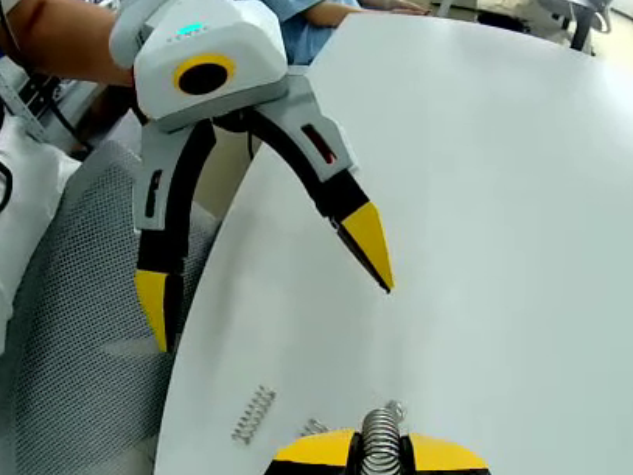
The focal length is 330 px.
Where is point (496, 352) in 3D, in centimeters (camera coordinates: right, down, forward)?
(14.0, 8.9, 21.9)

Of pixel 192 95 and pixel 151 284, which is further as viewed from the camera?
pixel 151 284

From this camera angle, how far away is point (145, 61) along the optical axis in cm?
11.0

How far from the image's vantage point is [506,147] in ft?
1.034

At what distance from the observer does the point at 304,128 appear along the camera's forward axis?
0.170 metres

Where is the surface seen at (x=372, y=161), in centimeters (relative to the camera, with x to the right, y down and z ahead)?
(5.6, -8.0, 33.5)

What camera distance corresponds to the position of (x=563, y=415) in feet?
0.586

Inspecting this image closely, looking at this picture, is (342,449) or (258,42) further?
(258,42)

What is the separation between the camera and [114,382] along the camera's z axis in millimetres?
250

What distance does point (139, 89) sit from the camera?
0.121 metres

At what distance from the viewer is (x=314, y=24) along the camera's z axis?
735mm

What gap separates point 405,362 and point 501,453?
0.109 metres

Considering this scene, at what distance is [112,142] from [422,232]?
295 millimetres

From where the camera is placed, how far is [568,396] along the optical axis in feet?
0.607

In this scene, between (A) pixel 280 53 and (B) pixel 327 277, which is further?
(B) pixel 327 277

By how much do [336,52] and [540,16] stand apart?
2.447 meters

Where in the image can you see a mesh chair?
(94, 391)

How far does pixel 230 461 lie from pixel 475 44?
0.637 meters
